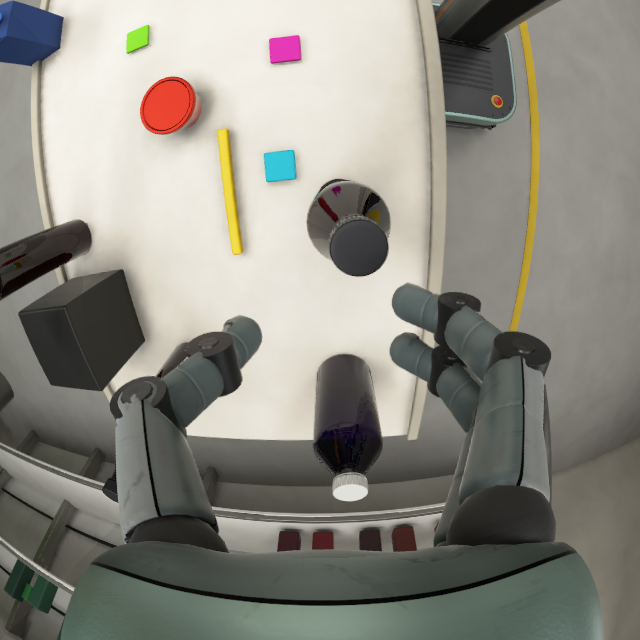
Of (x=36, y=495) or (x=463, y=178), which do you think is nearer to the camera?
(x=463, y=178)

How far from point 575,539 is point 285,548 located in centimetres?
256.1

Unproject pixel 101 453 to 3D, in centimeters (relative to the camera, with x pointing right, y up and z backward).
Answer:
(-198.1, -121.0, -206.2)

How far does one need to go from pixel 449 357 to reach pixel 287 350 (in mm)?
463

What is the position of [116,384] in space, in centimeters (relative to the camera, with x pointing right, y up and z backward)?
(-50.3, -15.9, -62.1)

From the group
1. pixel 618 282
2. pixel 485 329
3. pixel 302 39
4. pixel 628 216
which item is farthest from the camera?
pixel 618 282

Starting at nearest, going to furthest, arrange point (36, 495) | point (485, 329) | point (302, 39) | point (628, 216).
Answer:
point (485, 329) < point (302, 39) < point (628, 216) < point (36, 495)

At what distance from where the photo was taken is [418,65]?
12.74 inches

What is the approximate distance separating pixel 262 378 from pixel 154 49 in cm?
64.9

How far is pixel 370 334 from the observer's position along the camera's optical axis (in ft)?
1.76

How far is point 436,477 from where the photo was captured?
6.282 feet

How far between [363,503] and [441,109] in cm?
214.4

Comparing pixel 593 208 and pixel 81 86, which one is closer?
pixel 81 86

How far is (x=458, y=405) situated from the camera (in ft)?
0.30

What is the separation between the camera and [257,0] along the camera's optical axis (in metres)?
0.27

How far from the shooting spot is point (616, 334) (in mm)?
1397

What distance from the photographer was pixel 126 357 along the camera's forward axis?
0.48m

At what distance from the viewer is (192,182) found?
41.8cm

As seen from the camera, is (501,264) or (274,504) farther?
(274,504)

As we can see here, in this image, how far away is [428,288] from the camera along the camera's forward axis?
18.83 inches

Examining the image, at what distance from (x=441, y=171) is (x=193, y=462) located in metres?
0.46

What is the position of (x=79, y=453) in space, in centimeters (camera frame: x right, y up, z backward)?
(-242.4, -134.5, -216.7)

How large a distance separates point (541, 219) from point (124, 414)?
5.302ft
